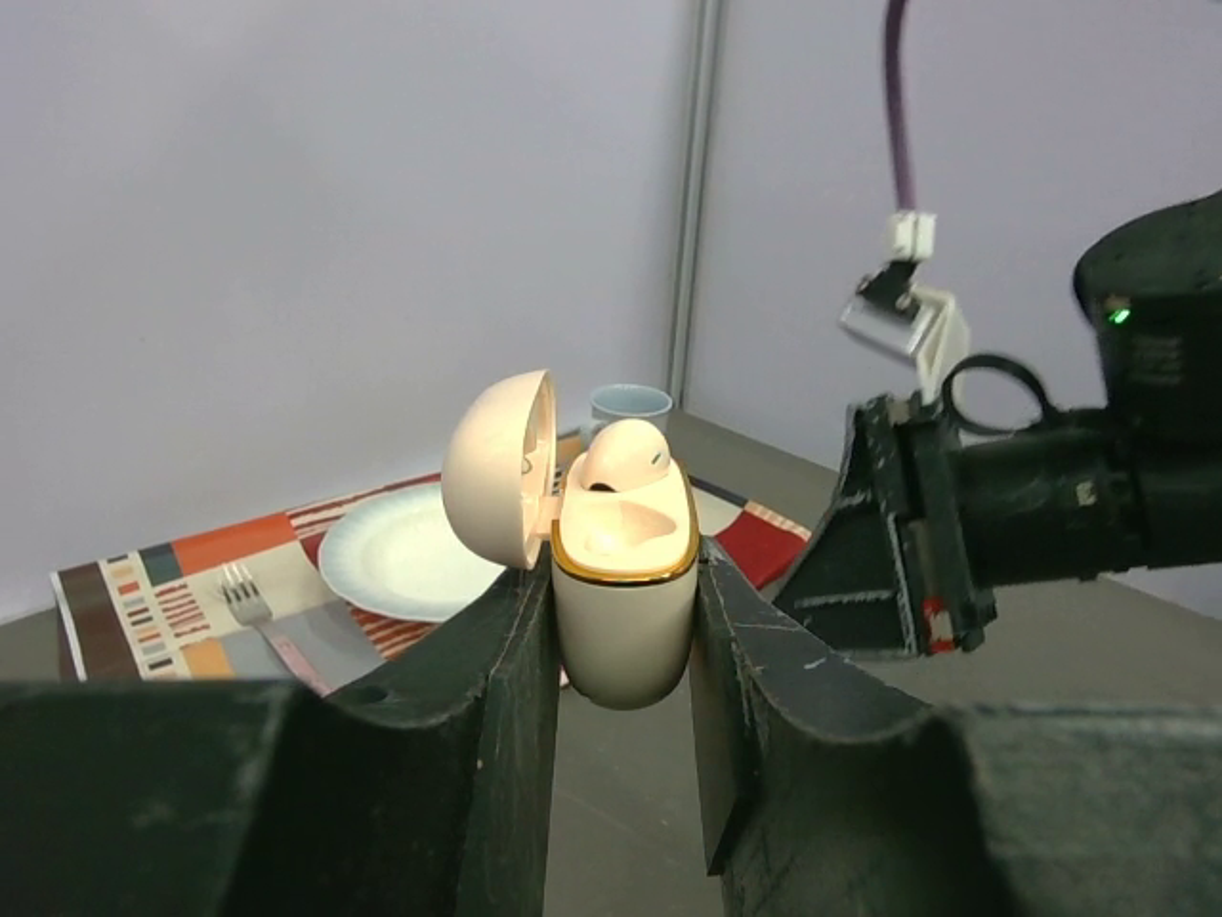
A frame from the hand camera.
The lid has a depth from the camera of 10 cm.
The cream charging case has a depth from the camera of 11 cm.
The earbud has a depth from the camera of 13 cm.
distance from the cream charging case at (625, 549) to the lid at (499, 469) is roughly 2 cm
